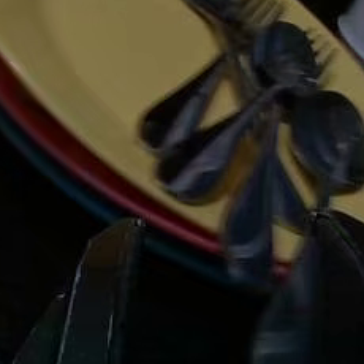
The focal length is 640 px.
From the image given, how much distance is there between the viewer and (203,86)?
0.252 meters

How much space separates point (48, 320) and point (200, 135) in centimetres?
13.7

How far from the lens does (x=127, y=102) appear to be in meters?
0.232

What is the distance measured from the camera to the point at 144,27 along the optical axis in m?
0.276

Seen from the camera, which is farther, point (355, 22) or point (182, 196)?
point (355, 22)

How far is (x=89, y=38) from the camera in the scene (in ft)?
0.814

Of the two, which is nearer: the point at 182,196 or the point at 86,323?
the point at 86,323

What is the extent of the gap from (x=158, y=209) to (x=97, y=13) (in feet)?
0.375

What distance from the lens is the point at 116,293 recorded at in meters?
0.086

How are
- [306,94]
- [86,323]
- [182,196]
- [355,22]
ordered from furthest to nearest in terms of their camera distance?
[355,22] > [306,94] > [182,196] > [86,323]

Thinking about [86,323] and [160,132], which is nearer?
[86,323]

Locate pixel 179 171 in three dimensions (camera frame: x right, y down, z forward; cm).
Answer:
(-0.1, -0.4, 19.4)

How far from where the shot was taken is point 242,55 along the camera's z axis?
0.287 m

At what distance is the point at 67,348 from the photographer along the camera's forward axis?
0.075 m

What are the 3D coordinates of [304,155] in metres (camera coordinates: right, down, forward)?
(0.049, -0.011, 0.255)

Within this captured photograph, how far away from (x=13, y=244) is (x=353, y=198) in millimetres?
132

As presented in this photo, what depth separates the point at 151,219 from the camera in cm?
18.5

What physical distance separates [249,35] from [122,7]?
62mm

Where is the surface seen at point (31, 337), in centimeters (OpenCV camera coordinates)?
(-1.9, 1.9, 8.1)

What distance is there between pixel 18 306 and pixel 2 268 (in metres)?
0.013

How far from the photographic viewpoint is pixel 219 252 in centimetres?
18.5

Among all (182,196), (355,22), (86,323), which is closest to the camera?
(86,323)

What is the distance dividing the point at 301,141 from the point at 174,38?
7.4cm
